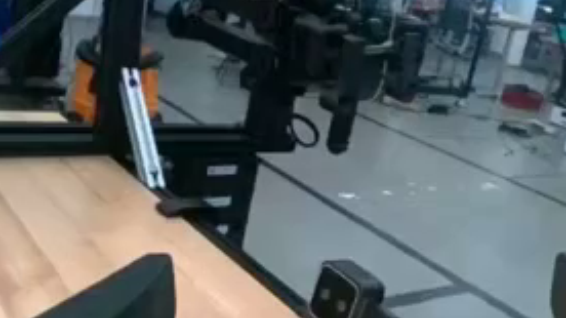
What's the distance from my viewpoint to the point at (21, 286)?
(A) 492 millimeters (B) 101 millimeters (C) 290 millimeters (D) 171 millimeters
A

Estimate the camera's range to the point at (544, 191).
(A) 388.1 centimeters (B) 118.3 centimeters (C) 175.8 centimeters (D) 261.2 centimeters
A

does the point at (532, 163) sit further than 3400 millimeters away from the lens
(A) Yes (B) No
A

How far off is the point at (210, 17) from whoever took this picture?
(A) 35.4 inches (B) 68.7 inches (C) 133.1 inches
A

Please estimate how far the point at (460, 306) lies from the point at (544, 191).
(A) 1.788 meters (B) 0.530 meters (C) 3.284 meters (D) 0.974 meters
A

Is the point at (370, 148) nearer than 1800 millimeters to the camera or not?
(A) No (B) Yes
A

